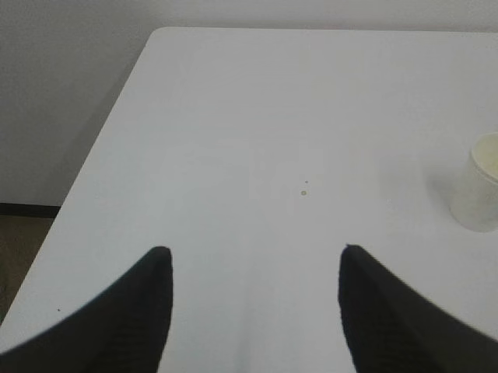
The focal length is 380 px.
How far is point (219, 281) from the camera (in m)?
0.381
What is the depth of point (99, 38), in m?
0.768
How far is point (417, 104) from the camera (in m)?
0.547
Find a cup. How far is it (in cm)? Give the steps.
Position in the image: (475, 202)
Opposite edges: (474, 146), (474, 230)
Apparent size = 230 - 146 = 84 px
True size ~ 8.9 cm
Distance = focal length * true size / apparent size = 380 * 8.9 / 84 = 40.3 cm
